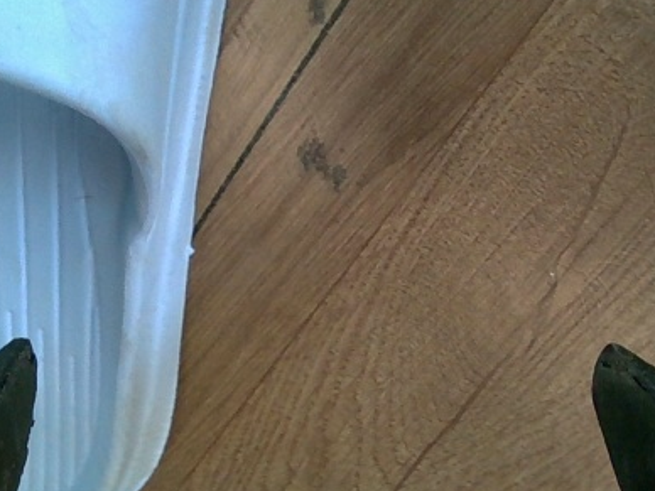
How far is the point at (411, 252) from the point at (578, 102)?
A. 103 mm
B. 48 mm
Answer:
B
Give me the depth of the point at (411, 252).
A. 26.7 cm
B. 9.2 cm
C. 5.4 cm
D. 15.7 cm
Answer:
D
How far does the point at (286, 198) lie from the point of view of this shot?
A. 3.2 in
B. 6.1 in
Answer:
B
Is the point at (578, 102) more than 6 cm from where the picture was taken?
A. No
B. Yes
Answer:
B
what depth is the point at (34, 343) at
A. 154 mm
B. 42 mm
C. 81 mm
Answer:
A
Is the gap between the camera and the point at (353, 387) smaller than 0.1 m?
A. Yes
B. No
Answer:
B
